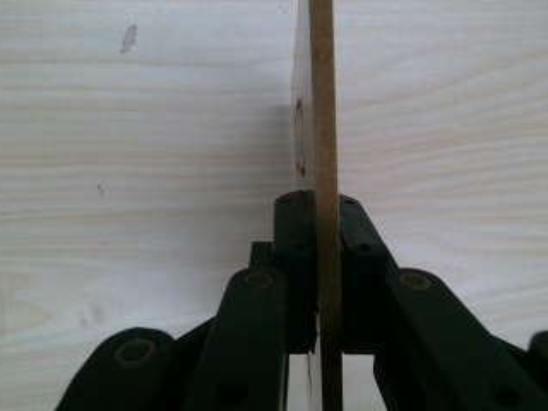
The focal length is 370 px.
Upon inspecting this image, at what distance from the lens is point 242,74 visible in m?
0.20

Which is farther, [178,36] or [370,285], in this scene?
[178,36]

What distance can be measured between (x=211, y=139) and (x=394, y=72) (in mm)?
112

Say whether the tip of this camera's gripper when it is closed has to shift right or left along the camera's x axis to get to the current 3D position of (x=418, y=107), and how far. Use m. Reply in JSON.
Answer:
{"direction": "right", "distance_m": 0.073}

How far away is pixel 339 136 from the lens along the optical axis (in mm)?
212

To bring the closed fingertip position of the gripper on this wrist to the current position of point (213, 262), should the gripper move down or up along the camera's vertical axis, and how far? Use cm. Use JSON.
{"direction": "down", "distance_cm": 2.4}

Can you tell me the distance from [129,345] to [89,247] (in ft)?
0.52

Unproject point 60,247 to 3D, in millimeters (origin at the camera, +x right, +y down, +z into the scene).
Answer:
(-114, 22, 200)

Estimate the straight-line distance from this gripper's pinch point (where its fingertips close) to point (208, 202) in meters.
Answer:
0.11

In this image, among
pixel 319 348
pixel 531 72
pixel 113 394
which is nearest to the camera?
pixel 113 394

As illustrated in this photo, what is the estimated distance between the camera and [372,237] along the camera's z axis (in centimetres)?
8.6

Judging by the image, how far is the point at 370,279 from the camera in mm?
80

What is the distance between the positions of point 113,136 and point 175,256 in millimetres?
72

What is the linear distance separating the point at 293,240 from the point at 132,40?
169 mm

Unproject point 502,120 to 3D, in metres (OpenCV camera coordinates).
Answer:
(0.139, -0.052, 0.222)

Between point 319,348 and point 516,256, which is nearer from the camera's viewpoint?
point 319,348

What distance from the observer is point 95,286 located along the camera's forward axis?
0.20m

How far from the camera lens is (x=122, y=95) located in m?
0.20

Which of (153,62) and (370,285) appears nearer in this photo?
(370,285)

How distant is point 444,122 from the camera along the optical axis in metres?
0.22

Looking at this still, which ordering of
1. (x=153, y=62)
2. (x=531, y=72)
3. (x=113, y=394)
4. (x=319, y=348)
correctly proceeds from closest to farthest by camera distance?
(x=113, y=394)
(x=319, y=348)
(x=153, y=62)
(x=531, y=72)

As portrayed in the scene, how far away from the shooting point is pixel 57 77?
0.645 ft

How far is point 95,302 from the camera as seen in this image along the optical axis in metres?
0.20

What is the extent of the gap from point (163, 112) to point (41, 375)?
158mm

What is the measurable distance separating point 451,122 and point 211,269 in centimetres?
16.5

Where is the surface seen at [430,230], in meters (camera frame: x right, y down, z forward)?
(0.094, 0.015, 0.220)

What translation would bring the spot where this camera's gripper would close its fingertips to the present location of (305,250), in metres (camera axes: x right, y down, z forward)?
(-0.005, 0.002, -0.032)
